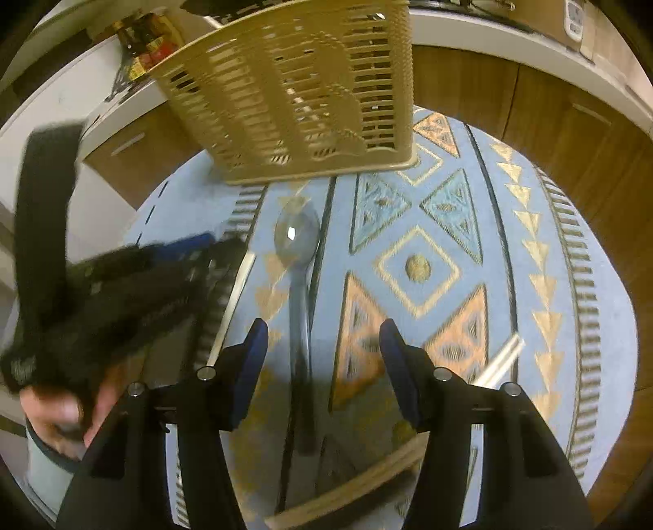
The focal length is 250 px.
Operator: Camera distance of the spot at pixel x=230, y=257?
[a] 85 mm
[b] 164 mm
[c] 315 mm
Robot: b
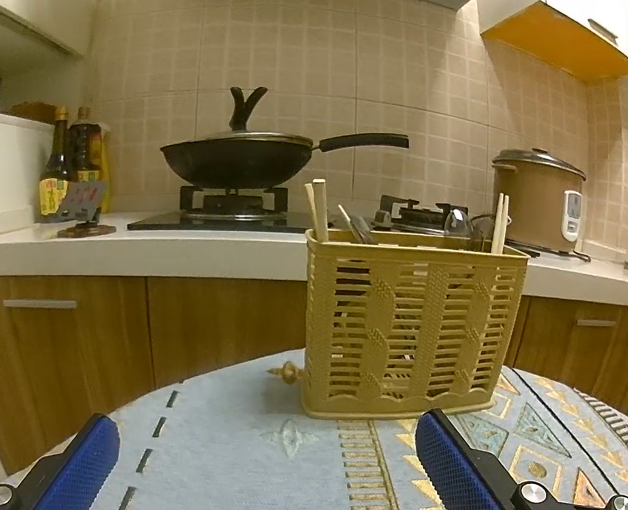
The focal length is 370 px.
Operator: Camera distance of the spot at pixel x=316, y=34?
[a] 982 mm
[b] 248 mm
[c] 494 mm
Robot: a
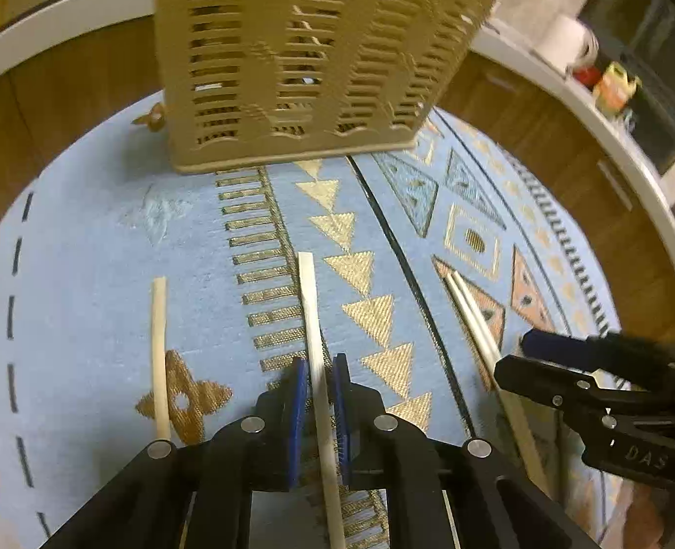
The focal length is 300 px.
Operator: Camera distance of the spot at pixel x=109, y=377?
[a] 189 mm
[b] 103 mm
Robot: b
